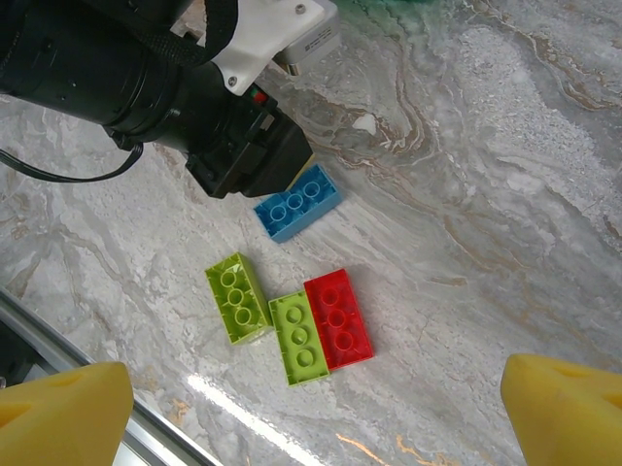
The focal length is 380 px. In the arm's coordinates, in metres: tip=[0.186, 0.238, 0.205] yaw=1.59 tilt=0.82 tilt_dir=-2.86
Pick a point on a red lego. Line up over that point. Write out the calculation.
Red lego: pixel (338, 318)
Going straight down, the gripper lands at: (388, 369)
Error right in the picture ≈ -0.030 m
Error up in the picture ≈ 0.035 m
Picture right, in the arm's axes = (cos(yaw), sin(yaw)) = (cos(1.59), sin(1.59)) = (-0.019, 1.000)
Picture up, in the arm's axes = (-sin(yaw), cos(yaw)) = (-1.000, -0.019)
Move = error right · picture right + error up · picture up = -0.030 · (-0.019, 1.000) + 0.035 · (-1.000, -0.019) = (-0.034, -0.031) m
Goal = tip + move = (0.186, 0.238) + (-0.034, -0.031) = (0.152, 0.207) m
Length of the move = √((-0.034)² + (-0.031)²) = 0.046 m
Lined up already (within 0.02 m)? 0.046 ≥ 0.02, so no
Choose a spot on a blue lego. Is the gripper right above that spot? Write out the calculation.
Blue lego: pixel (296, 202)
Going straight down, the gripper lands at: (388, 369)
Error right in the picture ≈ -0.058 m
Error up in the picture ≈ 0.124 m
Picture right, in the arm's axes = (cos(yaw), sin(yaw)) = (cos(1.59), sin(1.59)) = (-0.019, 1.000)
Picture up, in the arm's axes = (-sin(yaw), cos(yaw)) = (-1.000, -0.019)
Move = error right · picture right + error up · picture up = -0.058 · (-0.019, 1.000) + 0.124 · (-1.000, -0.019) = (-0.123, -0.060) m
Goal = tip + move = (0.186, 0.238) + (-0.123, -0.060) = (0.063, 0.178) m
Length of the move = √((-0.123)² + (-0.060)²) = 0.137 m
Lined up (within 0.02 m)? 0.137 ≥ 0.02, so no
